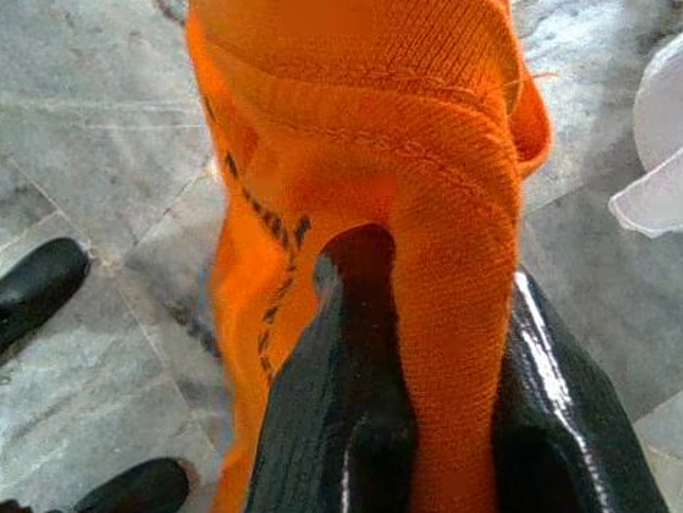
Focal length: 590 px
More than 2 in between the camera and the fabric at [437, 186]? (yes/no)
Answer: yes
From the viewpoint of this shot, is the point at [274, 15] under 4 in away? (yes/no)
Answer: yes
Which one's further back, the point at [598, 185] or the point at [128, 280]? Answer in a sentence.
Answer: The point at [598, 185], it's more distant.
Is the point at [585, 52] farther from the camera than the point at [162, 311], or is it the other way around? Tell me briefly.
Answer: the point at [585, 52]
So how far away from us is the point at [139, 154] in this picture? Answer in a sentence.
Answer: I'd estimate 29.7 in.
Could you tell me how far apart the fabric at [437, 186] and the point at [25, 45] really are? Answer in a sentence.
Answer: It comes to 34.4 in.
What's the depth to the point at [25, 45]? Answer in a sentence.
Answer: It's about 30.6 in away.
